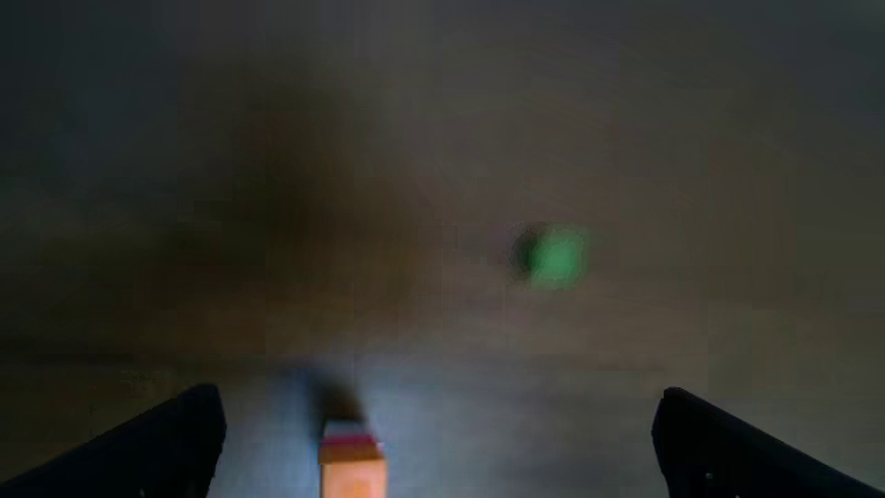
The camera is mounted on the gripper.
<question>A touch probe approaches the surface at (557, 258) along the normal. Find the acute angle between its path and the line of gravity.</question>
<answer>About 16°.</answer>
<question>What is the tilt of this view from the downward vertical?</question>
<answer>About 19°.</answer>
